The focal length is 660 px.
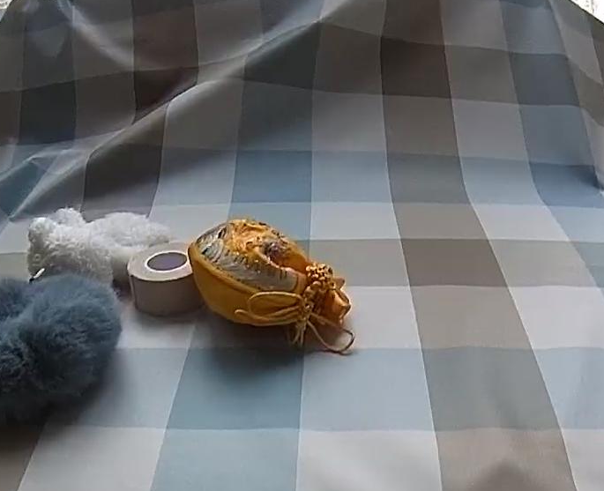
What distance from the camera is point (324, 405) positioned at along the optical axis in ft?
0.996

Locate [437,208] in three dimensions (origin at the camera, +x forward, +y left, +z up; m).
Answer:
(0.493, -0.102, 0.030)

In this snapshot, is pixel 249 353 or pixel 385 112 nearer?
pixel 249 353

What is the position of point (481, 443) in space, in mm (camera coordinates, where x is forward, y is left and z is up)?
(279, -82, -86)

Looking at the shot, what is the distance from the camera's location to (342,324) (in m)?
0.359

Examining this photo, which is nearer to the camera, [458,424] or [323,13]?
[458,424]

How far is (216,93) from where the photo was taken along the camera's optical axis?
1.801 ft

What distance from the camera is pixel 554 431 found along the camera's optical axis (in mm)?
284

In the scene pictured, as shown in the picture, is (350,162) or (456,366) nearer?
(456,366)

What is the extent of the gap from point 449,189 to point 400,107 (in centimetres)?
9.5

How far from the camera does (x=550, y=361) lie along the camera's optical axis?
0.330 metres

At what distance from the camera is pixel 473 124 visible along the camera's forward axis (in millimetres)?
564

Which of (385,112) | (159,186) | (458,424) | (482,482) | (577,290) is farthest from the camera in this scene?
(385,112)

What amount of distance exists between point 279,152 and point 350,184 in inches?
2.69

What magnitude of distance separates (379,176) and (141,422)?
0.308 meters

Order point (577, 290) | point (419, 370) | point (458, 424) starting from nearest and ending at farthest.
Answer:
point (458, 424)
point (419, 370)
point (577, 290)

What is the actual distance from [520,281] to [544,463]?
0.152 meters

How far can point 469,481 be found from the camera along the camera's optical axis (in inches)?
10.27

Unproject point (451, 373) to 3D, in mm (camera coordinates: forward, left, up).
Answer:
(323, -76, -62)

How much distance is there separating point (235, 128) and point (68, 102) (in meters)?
0.186

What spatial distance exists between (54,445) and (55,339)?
51mm

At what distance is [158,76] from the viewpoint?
60.4 centimetres

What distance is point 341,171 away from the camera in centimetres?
53.6
